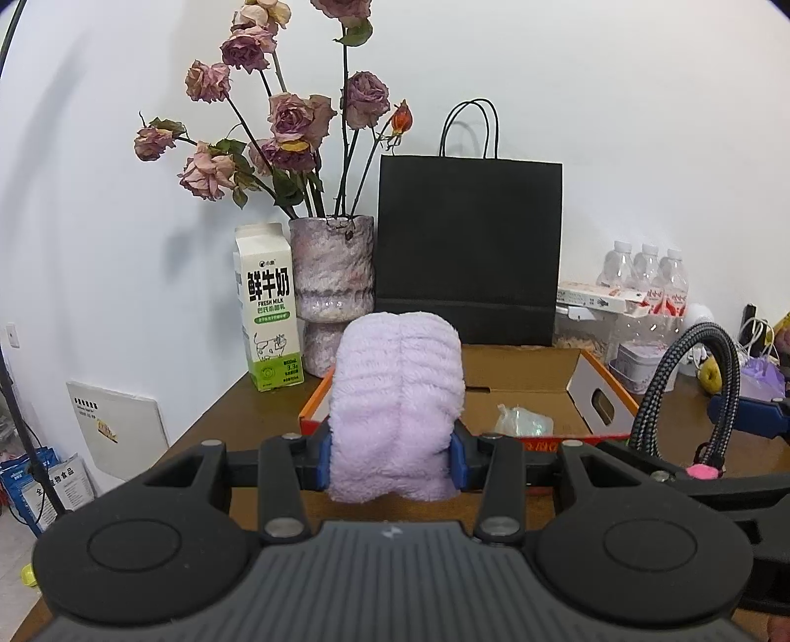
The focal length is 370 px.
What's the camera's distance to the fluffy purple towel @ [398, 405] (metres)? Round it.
Its depth is about 0.12 metres.
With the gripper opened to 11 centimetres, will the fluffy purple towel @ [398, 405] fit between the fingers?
Yes
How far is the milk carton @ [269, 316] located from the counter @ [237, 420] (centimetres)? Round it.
It comes to 15 centimetres.
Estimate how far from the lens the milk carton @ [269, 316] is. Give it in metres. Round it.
That's 0.48 metres.
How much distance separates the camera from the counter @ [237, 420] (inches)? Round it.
About 17 inches from the camera.
